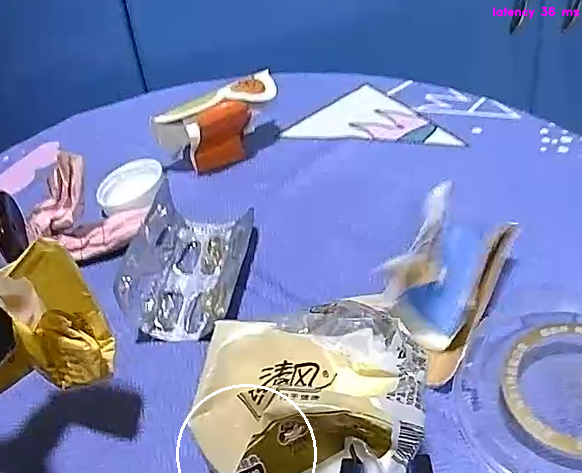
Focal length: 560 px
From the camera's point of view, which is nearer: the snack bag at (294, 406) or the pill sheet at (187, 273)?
the snack bag
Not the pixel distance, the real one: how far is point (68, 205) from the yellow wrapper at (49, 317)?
11.9 cm
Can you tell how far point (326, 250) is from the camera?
25.1 cm
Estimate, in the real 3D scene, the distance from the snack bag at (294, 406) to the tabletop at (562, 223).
18.3 cm
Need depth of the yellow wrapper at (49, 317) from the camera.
16.8 cm
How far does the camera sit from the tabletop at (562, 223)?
24.7 cm
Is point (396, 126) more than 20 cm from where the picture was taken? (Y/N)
Y
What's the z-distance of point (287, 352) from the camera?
15.1 cm
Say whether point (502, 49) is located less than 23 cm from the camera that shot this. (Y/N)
N
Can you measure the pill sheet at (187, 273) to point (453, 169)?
15.1 cm
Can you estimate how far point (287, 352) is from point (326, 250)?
10.5 cm
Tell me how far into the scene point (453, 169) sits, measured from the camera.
29.1 cm
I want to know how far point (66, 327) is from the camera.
16.9 cm
